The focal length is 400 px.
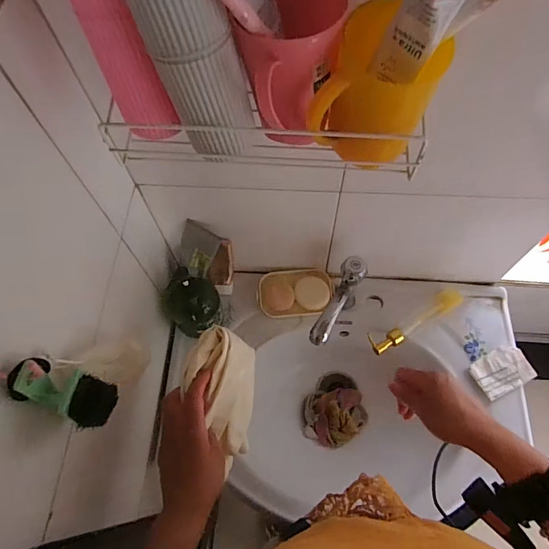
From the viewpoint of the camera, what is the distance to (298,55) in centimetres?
28.3

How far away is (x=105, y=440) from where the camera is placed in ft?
1.574

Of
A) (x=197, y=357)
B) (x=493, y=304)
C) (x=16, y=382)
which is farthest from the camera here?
(x=493, y=304)

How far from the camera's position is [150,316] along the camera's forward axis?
2.015 ft

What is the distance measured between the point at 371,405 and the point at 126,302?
47.5 cm

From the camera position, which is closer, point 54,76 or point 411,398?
point 54,76

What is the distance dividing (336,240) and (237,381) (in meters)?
0.317

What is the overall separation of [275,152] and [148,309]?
0.351m

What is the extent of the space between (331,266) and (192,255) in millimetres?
246

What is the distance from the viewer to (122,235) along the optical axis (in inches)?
20.30

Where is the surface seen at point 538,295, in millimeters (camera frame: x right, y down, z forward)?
(997, 82, 1437)

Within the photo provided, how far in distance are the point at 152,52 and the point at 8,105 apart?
0.415ft

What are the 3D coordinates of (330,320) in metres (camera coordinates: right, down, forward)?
(0.089, 0.073, 0.606)

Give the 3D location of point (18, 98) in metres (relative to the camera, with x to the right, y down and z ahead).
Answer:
(-0.201, -0.138, 0.329)

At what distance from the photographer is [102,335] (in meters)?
0.468

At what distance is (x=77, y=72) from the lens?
1.338ft

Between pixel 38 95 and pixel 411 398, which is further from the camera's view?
pixel 411 398

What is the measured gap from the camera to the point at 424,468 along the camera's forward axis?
641mm

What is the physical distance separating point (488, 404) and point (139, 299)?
0.579m

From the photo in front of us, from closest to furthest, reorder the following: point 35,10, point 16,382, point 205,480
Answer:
point 16,382
point 35,10
point 205,480

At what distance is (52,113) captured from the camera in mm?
372

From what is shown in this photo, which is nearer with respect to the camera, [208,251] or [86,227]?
[86,227]

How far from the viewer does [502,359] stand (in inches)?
26.06
